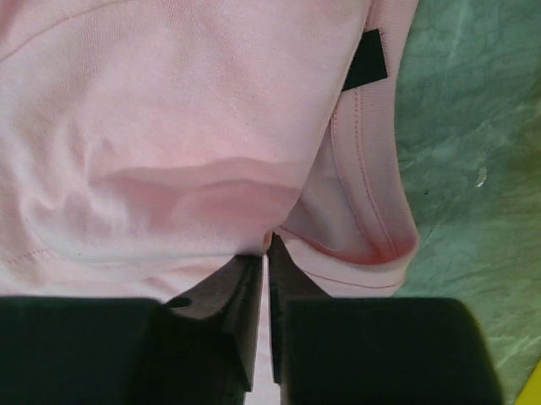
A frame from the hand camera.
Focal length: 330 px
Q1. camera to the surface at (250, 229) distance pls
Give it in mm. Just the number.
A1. 141

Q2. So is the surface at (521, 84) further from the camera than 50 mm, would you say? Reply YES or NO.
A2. YES.

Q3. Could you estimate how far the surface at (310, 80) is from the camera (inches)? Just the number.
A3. 4.5

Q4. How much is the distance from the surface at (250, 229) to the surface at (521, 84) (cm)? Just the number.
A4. 11.2

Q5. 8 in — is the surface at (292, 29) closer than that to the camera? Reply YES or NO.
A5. YES.

